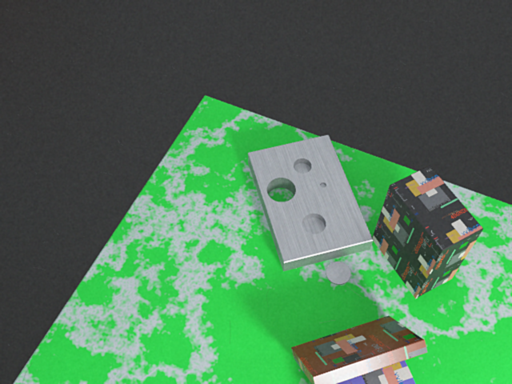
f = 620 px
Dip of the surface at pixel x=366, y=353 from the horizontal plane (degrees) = 51
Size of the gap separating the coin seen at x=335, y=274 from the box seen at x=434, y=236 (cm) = 4
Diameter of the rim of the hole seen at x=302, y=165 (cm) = 2
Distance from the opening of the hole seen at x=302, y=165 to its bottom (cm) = 1
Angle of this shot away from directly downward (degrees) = 32
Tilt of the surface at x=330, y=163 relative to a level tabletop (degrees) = 0
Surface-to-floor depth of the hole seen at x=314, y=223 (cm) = 1
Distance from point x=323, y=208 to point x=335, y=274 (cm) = 7
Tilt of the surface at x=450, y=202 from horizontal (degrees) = 0
